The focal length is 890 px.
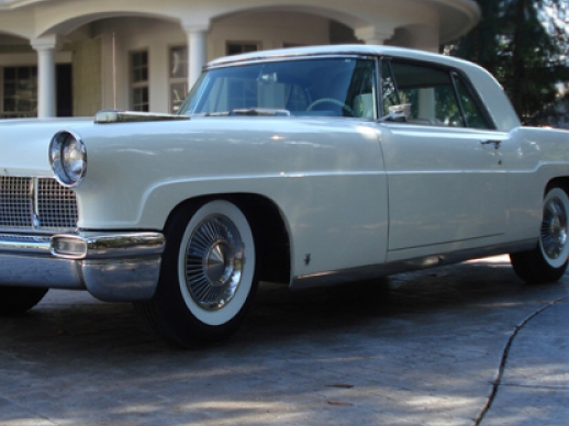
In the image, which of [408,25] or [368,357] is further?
[408,25]

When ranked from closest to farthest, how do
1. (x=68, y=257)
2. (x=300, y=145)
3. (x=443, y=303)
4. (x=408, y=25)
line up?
(x=68, y=257) < (x=300, y=145) < (x=443, y=303) < (x=408, y=25)

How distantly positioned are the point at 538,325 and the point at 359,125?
1.54 metres

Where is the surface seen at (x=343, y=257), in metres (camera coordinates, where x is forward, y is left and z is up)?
(4.86, -0.32, -0.24)

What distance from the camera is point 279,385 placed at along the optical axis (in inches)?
153

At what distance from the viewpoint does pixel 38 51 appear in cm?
1413

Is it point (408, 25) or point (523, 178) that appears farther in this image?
point (408, 25)

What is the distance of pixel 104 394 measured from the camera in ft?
12.4

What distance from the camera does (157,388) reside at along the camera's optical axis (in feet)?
12.7

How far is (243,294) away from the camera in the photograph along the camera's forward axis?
15.0 feet

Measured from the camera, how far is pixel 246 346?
4682mm

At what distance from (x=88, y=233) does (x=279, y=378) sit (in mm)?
1076

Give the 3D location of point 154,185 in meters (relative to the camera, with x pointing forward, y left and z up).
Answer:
(4.07, 0.60, 0.13)

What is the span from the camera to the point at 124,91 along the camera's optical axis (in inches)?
599

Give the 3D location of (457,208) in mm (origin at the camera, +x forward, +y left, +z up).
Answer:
(5650, -1086, 33)

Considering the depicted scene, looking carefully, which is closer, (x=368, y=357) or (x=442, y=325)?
(x=368, y=357)

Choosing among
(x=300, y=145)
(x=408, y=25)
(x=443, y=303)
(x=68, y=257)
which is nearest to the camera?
(x=68, y=257)

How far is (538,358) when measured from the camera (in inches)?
173

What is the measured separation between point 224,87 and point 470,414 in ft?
9.84

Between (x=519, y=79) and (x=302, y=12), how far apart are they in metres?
5.55

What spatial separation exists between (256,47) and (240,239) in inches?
424

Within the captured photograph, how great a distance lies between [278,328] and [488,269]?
3410 mm

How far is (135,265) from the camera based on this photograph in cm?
399
